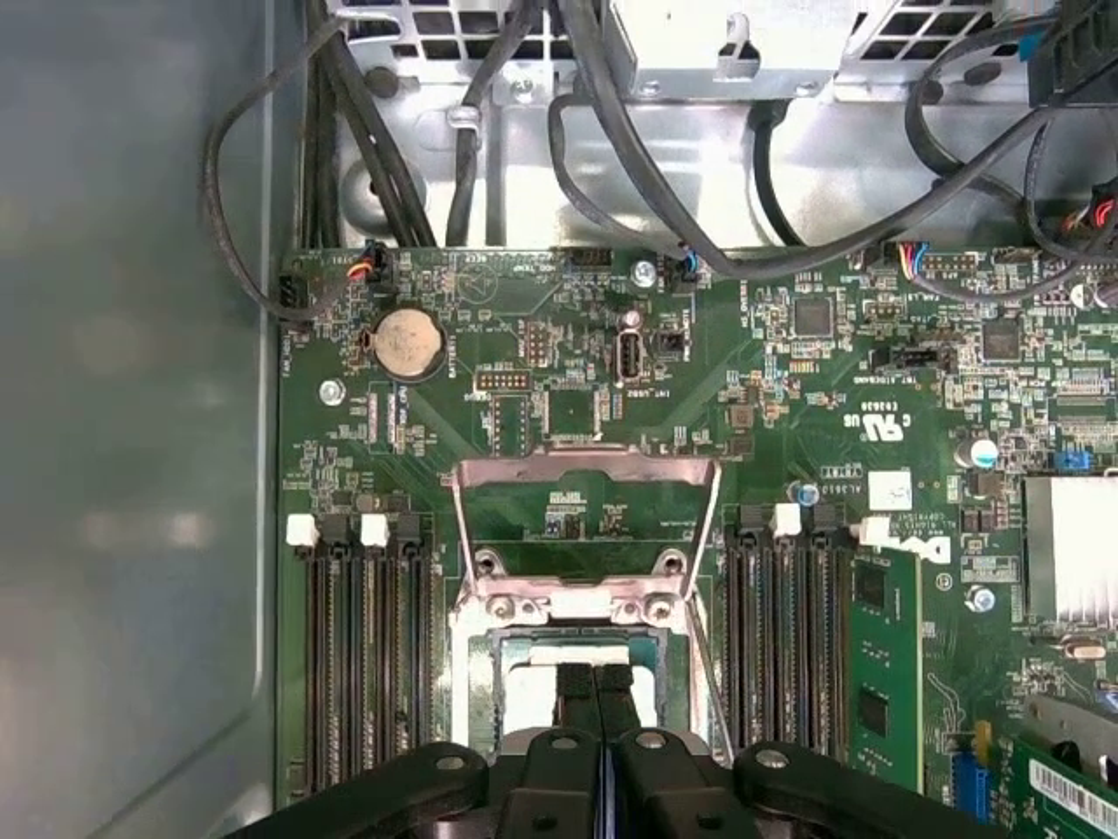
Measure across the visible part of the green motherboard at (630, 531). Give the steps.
Real size ≈ 21.8 cm
Edges: (280, 520), (1024, 544)
Apparent size = √((1024 − 280)² + (544 − 520)²) = 744 px
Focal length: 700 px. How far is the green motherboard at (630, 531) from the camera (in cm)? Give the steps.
Depth = focal length × real size ÷ apparent size = 700 × 21.8 ÷ 744 = 20.5 cm
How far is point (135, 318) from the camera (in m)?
0.141
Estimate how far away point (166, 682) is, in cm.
15.3
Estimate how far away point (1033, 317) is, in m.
0.211
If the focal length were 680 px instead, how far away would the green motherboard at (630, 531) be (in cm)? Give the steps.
Depth = focal length × real size ÷ apparent size = 680 × 21.8 ÷ 744 = 19.9 cm
